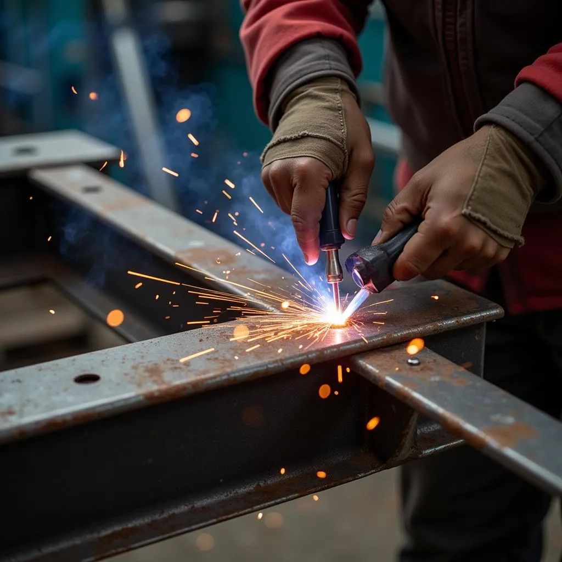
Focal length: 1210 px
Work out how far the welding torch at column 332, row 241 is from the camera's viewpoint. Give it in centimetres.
It's roughly 110.2 cm from the lens.

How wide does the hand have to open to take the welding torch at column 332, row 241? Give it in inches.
Best guess: 0.9 in.

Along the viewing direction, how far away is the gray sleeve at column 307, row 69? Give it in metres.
The gray sleeve at column 307, row 69 sits about 1.168 m away.

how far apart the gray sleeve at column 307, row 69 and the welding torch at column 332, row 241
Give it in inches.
Roughly 7.2 in in a straight line.

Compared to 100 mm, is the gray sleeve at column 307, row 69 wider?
No

